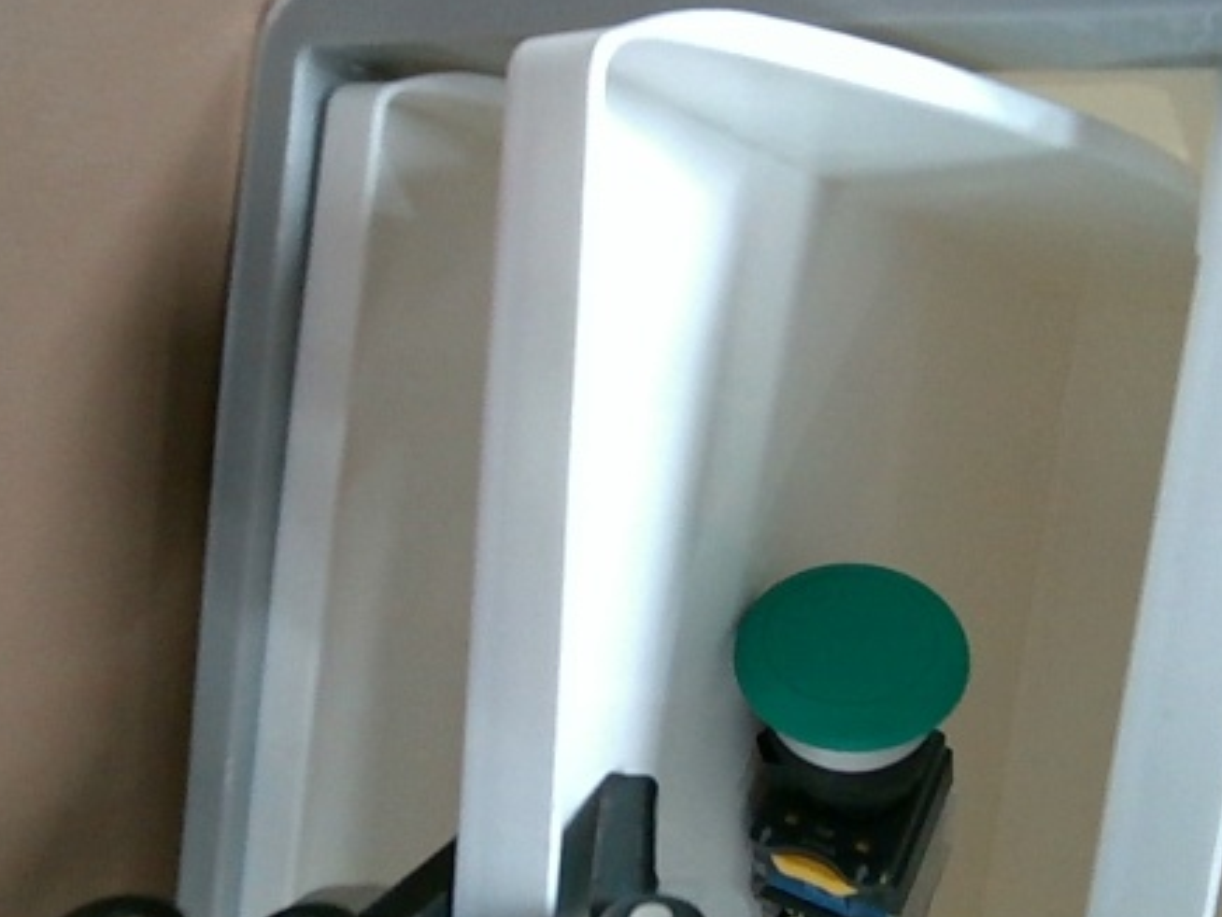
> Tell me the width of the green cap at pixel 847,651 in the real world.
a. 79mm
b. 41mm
b
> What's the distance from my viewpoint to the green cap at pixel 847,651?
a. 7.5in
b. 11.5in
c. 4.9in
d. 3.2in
a
